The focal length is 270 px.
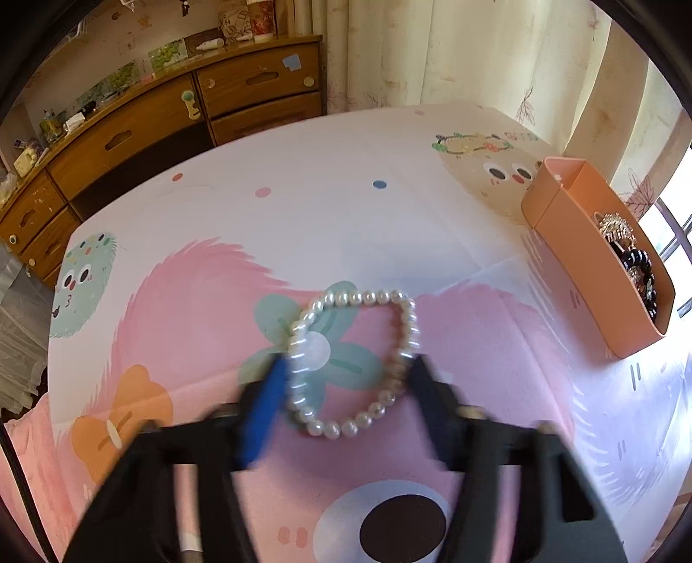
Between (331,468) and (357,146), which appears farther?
(357,146)

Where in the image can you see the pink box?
(605, 276)

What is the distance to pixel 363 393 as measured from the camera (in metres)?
0.119

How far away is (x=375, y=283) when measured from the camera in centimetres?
14.8

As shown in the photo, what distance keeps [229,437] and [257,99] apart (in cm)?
76.6

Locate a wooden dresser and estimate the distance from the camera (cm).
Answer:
[143,130], 43.4 cm

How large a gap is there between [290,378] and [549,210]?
0.668 ft

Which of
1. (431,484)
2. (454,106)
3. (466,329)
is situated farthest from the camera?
(454,106)

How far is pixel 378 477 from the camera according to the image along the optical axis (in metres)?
0.099

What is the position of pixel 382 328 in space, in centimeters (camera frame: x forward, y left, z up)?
(13.6, -1.9, -1.8)

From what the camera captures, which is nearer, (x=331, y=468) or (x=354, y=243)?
(x=331, y=468)

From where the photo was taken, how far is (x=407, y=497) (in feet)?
0.307

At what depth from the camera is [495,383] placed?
11.9 cm

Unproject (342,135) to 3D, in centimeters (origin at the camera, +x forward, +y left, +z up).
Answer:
(23.4, 0.2, 15.9)

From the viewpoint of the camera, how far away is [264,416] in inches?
3.16

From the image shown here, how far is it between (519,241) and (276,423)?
0.655 ft

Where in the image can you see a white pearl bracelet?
(352,359)

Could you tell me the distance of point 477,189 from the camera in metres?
0.194

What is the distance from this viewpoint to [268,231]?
0.554ft

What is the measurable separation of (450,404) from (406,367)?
43mm
